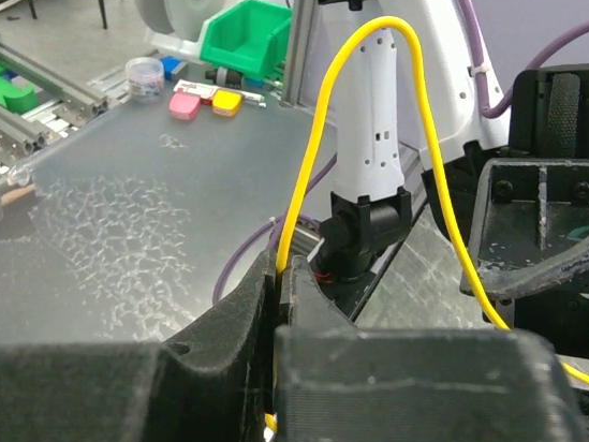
depth reading for the point at x=237, y=342 (cm): 8
depth gap the point at x=336, y=190 vs the point at x=560, y=296 (cm): 28
greater camera distance (the point at x=205, y=248, the point at x=47, y=132): point at x=47, y=132
the point at x=351, y=135 observed depth (cm): 46
Euclidean distance the point at x=351, y=135 to the point at x=336, y=190 (cm): 6
viewer distance to the point at x=112, y=206 (cm): 63
